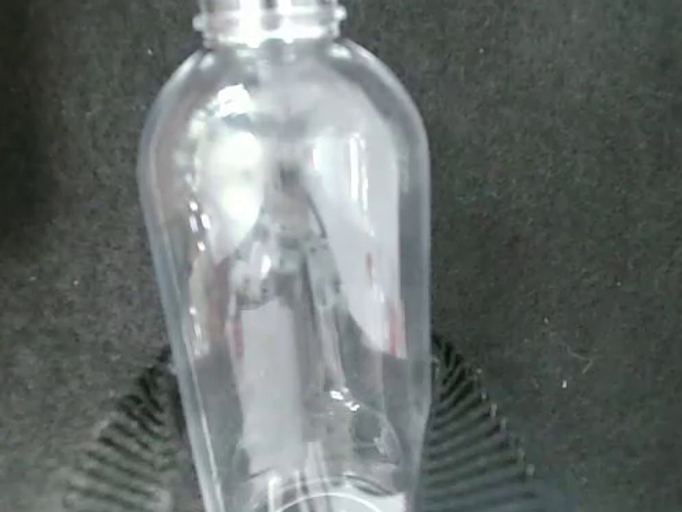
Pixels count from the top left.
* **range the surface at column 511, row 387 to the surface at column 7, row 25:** 13.1 centimetres
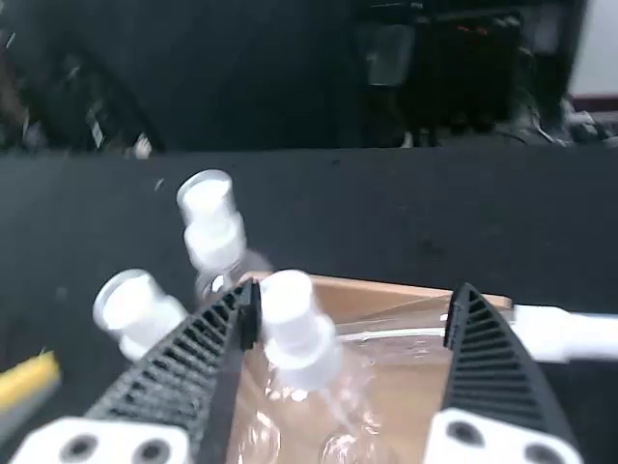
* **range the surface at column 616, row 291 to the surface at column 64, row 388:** 35.0 centimetres
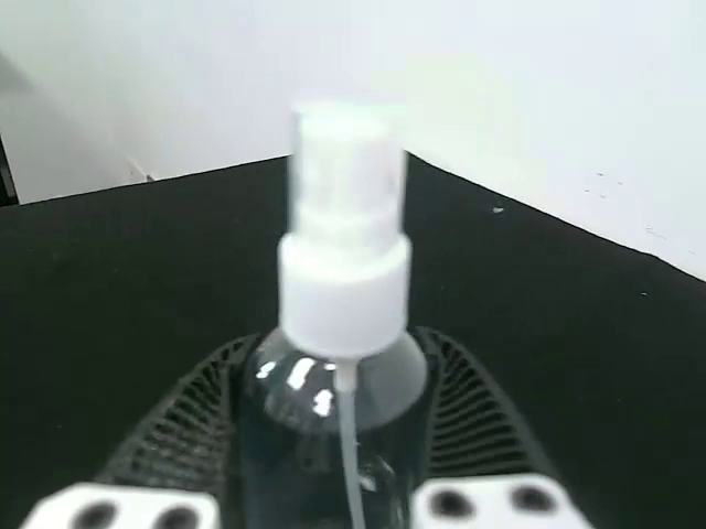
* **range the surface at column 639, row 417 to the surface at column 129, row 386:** 21.4 centimetres
